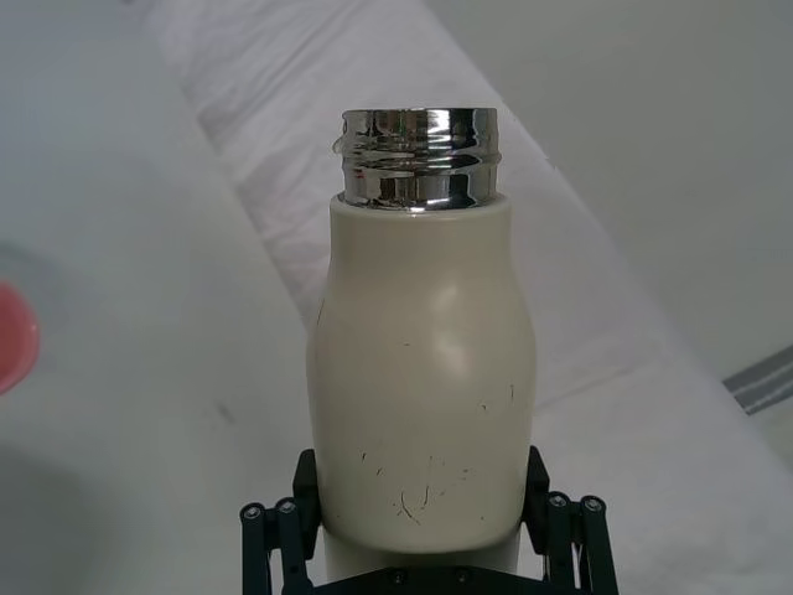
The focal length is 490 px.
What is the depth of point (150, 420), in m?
0.321
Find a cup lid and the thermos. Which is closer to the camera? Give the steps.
Cup lid: pixel (11, 337), depth ≈ 20.2 cm
Thermos: pixel (421, 386), depth ≈ 12.3 cm
Depths: 12.3 < 20.2
Answer: thermos
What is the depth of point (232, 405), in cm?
38.6
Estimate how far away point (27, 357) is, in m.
0.195
